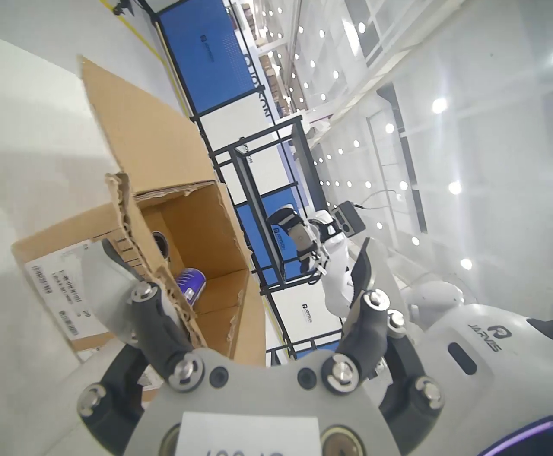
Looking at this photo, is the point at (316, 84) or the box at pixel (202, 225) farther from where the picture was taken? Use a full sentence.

Comparing how far the point at (316, 84) and the box at pixel (202, 225) are from the camera, the farther is the point at (316, 84).

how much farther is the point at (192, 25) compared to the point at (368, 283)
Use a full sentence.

With the point at (368, 283) set to zero depth, the point at (192, 25) sits at 2.62 metres.

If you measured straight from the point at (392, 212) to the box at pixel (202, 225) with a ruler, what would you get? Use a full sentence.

The distance from the point at (392, 212) to the box at pixel (202, 225) is 6.22 metres.

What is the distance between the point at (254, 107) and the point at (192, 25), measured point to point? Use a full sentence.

A string stretched from the point at (254, 107) to the point at (192, 25) would measure 1.43 metres.

